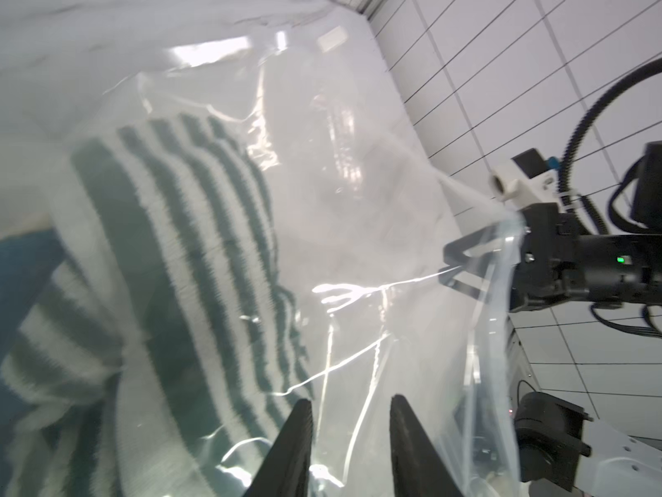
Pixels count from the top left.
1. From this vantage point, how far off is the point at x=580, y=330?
51.9cm
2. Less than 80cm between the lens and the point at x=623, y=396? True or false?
true
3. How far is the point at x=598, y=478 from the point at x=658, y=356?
33.2cm
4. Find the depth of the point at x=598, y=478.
27.8cm
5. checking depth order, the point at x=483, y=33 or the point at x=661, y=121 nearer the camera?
the point at x=661, y=121
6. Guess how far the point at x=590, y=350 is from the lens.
51.7cm
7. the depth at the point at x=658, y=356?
45.0cm
